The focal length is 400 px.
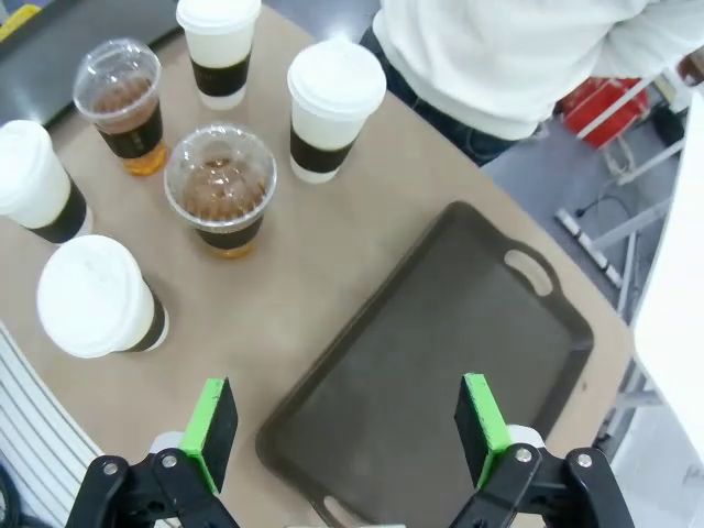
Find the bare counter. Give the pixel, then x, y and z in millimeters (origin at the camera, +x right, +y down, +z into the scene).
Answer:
[320, 276], at (-36, 2, 448)

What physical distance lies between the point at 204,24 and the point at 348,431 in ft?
1.475

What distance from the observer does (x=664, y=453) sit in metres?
1.314

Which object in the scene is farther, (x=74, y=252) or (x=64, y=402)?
(x=64, y=402)

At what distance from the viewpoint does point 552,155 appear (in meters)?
1.845

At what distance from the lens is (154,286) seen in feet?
1.324

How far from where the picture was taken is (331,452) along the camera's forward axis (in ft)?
1.315

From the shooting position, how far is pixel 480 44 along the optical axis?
0.447 m

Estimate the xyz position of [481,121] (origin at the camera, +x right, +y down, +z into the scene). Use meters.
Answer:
(0.203, -0.243, 0.578)

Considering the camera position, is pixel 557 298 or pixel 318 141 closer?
pixel 318 141

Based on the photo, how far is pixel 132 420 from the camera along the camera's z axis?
362 millimetres

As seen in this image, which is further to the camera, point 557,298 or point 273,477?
point 557,298

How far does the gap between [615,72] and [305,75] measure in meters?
0.470

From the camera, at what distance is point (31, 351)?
1.137ft

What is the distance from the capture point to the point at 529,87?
1.599 feet

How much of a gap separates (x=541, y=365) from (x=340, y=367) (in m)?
0.275

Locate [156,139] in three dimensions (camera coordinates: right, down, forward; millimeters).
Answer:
(-216, -149, 384)

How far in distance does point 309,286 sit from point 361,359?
0.325 ft
